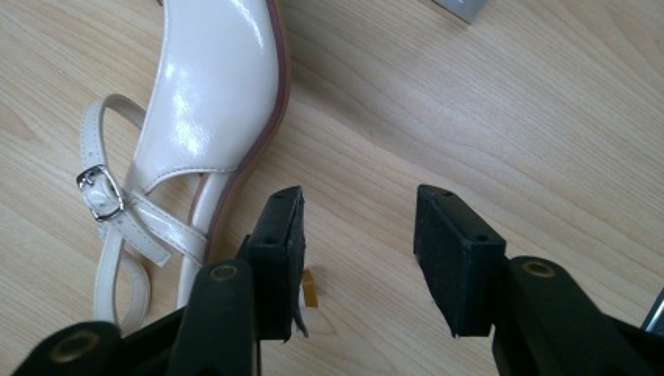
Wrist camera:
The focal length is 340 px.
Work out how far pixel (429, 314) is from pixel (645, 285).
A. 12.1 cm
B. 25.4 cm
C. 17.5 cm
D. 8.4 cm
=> A. 12.1 cm
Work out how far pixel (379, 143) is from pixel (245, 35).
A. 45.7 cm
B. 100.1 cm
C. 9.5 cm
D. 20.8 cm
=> C. 9.5 cm
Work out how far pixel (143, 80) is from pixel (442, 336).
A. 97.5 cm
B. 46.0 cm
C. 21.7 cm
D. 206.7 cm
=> C. 21.7 cm
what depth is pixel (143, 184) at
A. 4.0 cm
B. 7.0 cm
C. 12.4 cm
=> C. 12.4 cm
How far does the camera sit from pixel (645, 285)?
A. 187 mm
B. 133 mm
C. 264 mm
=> A. 187 mm
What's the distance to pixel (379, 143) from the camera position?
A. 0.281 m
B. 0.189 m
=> B. 0.189 m
